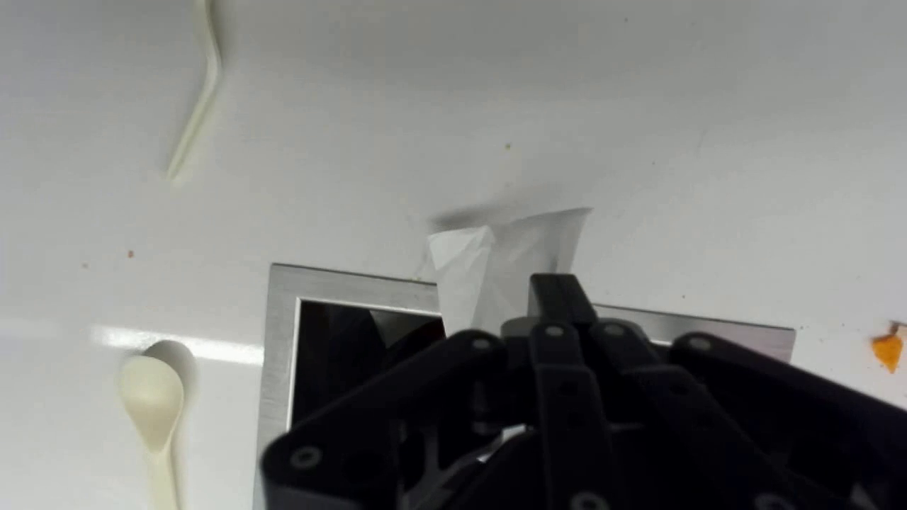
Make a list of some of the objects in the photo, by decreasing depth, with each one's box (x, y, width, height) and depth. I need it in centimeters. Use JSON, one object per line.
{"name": "white plastic spoon", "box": [120, 356, 64, 154], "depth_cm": 28.9}
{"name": "silver metal tray", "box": [254, 264, 542, 246], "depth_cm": 28.4}

